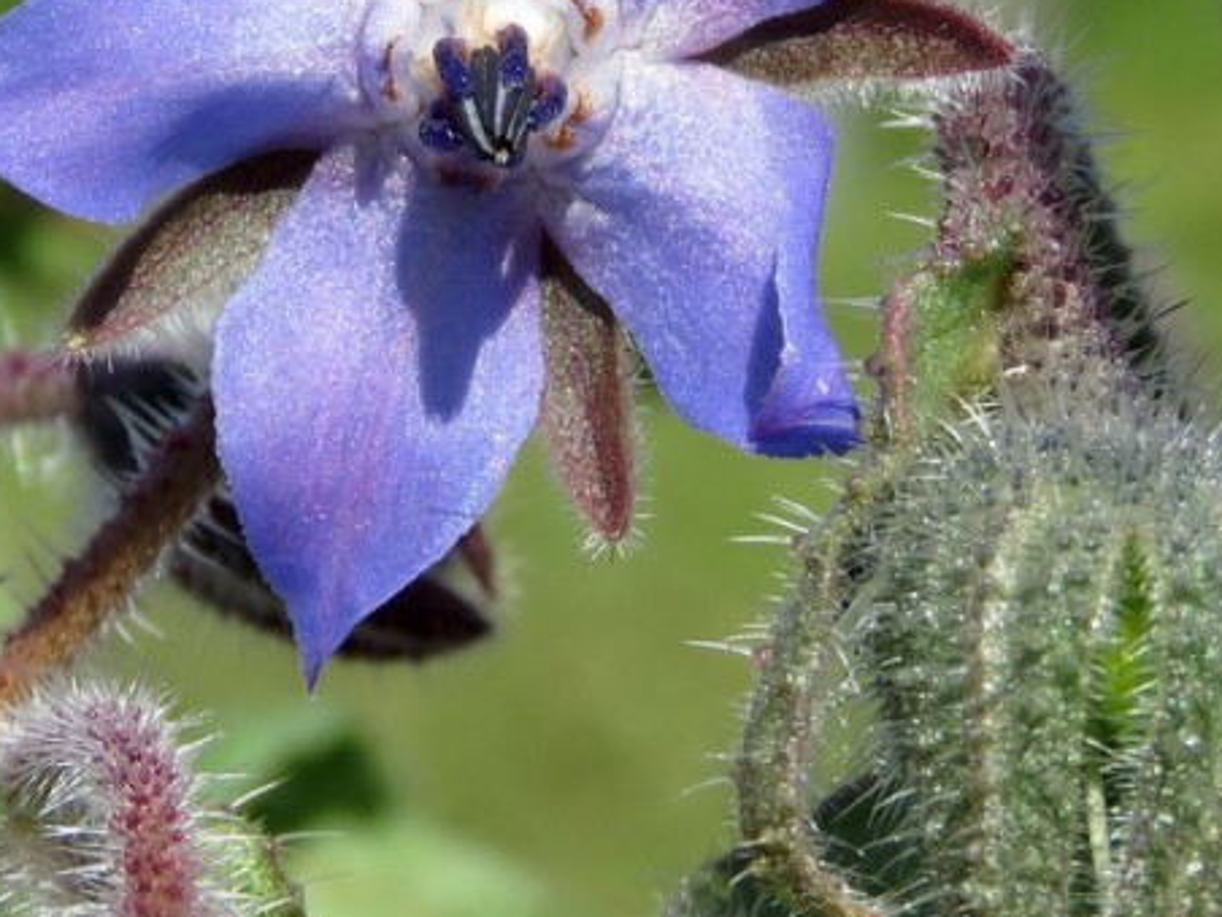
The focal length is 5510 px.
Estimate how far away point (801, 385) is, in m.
0.112
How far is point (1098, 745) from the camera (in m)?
0.115
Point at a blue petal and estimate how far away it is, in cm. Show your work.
Location: (371, 382)
Edge pixels: (312, 680), (428, 177)
Apparent size = √((428 - 312)² + (680 - 177)²) = 516 px
Actual size ≈ 1.1 cm
Depth = focal length × actual size / apparent size = 5510 × 1.1 / 516 = 11.7 cm
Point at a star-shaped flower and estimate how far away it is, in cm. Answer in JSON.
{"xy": [482, 47], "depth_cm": 11.9}
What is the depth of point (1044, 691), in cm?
11.5
